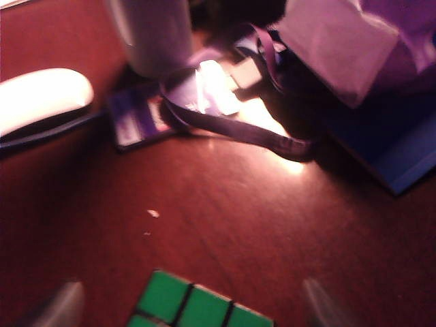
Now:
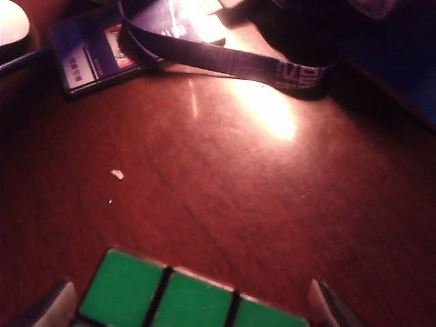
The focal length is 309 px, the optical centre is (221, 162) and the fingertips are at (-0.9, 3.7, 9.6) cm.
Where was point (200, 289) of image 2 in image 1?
[210, 299]
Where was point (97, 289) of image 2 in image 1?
[148, 295]
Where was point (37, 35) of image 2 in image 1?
[97, 103]
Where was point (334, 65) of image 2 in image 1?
[318, 140]
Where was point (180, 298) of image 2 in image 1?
[198, 302]
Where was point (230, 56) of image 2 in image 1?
[242, 127]
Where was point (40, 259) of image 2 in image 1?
[95, 273]
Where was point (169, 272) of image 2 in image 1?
[192, 287]
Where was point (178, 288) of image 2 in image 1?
[196, 297]
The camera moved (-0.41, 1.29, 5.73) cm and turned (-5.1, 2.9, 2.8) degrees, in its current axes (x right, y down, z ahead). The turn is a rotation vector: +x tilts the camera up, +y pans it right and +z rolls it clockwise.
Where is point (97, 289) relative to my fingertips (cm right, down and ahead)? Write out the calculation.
Match in image 1: (148, 295)
Lens distortion: small
Corrected for the turn = (148, 295) rotated by (5.1, -2.9, -2.8) degrees = (140, 269)
Parallax in x = 140 - 97 = 43 px
Pixels from centre = 140 - 221 = -81 px
Depth = (focal length * move right - pixels from centre * move ahead) / parallax = (309 * (-0.41) - (-81) * 5.73) / 43 = (-126.69 - (-464.13)) / 43 = 337.44 / 43 = 7.8 cm
Right of the camera = (x - centre x) * depth / focal length = (97 - 221) * 7.8 / 309 = -3.1 cm
Down from the camera = (y - centre y) * depth / focal length = (289 - 162) * 7.8 / 309 = 3.2 cm
Offset = (right, down, depth) - fingertips = (-3.1, 3.2, 7.8) - (-0.9, 3.7, 9.6) = (-2.2, -0.5, -1.8) cm
Between the fingers? maybe
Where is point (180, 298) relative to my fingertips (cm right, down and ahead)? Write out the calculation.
Match in image 1: (198, 302)
Lens distortion: small
Corrected for the turn = (198, 302) rotated by (5.1, -2.9, -2.8) degrees = (189, 272)
Parallax in y = 272 - 298 = -26 px
Pixels from centre = 272 - 162 = 110 px
Depth = (focal length * move down - pixels from centre * move ahead) / parallax = (309 * 1.29 - 110 * 5.73) / (-26) = (398.61 - 630.3) / (-26) = -231.69 / (-26) = 8.9 cm
Right of the camera = (x - centre x) * depth / focal length = (180 - 221) * 8.9 / 309 = -1.2 cm
Down from the camera = (y - centre y) * depth / focal length = (298 - 162) * 8.9 / 309 = 3.9 cm
Offset = (right, down, depth) - fingertips = (-1.2, 3.9, 8.9) - (-0.9, 3.7, 9.6) = (-0.3, 0.2, -0.7) cm
Between the fingers? yes
